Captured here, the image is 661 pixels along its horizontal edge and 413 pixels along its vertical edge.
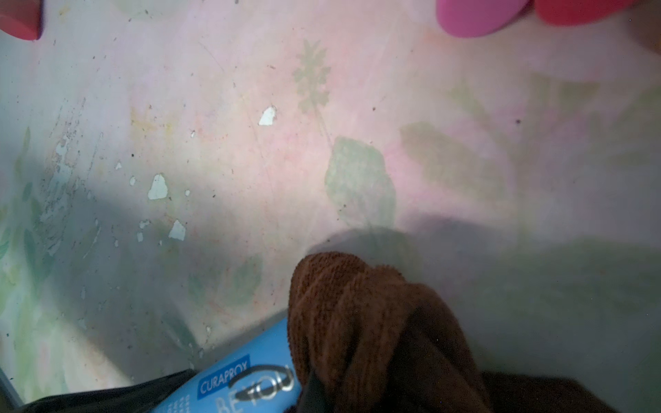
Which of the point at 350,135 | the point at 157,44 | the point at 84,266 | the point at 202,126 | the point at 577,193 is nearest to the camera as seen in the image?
the point at 577,193

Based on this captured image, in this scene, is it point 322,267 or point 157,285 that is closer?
point 322,267

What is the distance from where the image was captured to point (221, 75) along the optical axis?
0.148 m

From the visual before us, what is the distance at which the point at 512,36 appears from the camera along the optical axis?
0.289ft

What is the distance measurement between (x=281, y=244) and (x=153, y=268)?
110mm

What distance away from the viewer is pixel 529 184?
8.4cm

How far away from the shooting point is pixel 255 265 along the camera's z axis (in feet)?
0.430

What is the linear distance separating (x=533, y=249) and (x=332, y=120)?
9.7 cm

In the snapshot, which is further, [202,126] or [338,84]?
[202,126]

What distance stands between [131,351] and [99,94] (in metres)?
0.205

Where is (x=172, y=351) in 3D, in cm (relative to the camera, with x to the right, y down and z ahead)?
(-10.7, 8.8, 15.5)

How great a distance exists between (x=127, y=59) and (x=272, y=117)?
16.1 centimetres

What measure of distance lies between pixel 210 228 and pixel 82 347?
0.587 feet

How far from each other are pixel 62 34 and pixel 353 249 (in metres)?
0.368

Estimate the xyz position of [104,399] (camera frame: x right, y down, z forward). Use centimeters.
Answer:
(-12.2, 9.4, 12.4)

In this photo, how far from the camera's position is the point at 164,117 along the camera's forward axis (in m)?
0.168

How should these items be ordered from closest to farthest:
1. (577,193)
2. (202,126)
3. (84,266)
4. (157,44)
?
(577,193) < (202,126) < (157,44) < (84,266)

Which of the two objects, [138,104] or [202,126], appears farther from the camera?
[138,104]

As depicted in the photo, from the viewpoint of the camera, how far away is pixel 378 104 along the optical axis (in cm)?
10.8

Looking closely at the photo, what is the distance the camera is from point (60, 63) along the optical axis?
24.0 centimetres

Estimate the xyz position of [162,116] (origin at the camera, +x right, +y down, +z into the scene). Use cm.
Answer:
(-12.3, -6.5, 16.9)

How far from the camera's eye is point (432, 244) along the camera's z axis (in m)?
0.096

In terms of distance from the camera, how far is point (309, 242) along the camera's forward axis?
11.8cm
